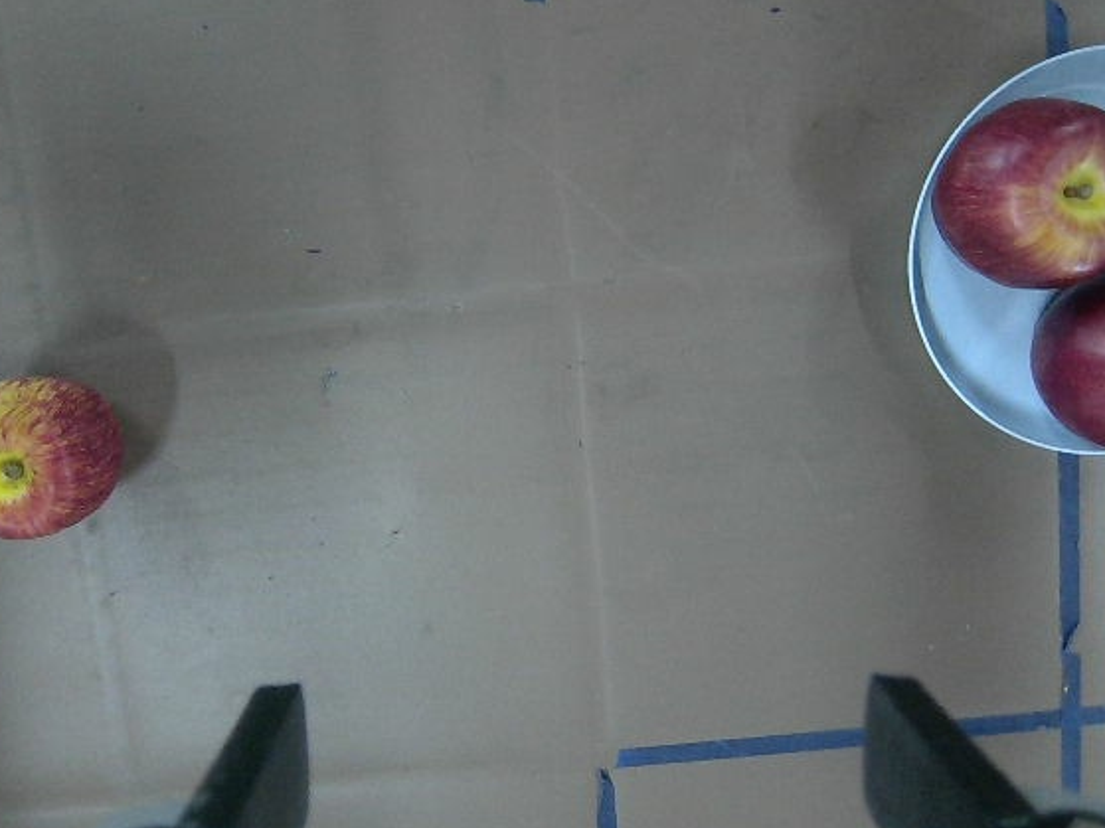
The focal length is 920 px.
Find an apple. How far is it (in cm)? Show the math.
Position in the image: (30, 441)
Edge pixels: (23, 377), (45, 533)
Apparent size = √((45 - 23)² + (533 - 377)²) = 158 px
Actual size ≈ 6.9 cm
Depth = focal length × actual size / apparent size = 920 × 6.9 / 158 = 40.2 cm
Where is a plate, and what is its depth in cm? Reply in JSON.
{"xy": [975, 323], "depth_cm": 43.0}
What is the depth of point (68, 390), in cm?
40.9
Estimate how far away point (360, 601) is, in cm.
45.8
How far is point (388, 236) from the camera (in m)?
0.433
